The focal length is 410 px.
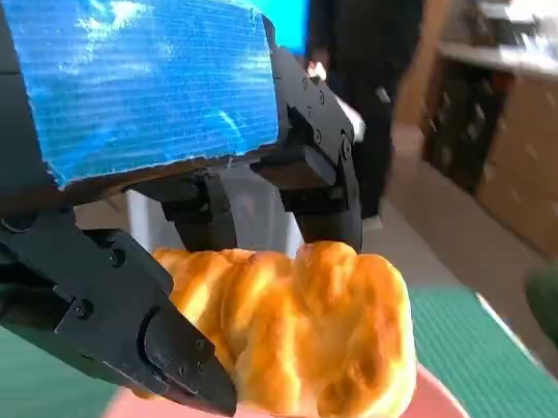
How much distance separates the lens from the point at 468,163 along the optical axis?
8.922ft

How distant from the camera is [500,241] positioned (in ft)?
7.114

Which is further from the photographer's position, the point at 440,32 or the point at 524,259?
the point at 440,32

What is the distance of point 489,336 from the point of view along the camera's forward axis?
0.417m

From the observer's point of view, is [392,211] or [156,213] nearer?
[156,213]

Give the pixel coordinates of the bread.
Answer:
(291, 327)

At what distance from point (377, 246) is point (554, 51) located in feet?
6.142

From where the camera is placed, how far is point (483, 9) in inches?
128.25

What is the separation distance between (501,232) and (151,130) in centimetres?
255.6

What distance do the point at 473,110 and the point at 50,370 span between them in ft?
9.455

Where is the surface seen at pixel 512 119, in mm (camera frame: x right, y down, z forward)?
(1339, -512, 2320)

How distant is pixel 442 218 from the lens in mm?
2379

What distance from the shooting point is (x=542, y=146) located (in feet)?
6.845

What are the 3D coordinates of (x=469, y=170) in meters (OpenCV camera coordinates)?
(1.271, -0.258, 2.704)

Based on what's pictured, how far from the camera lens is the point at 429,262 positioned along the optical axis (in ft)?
6.307

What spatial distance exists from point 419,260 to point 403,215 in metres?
0.494

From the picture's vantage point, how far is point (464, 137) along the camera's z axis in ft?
9.093

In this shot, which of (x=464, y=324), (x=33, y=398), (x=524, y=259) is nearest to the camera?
(x=33, y=398)
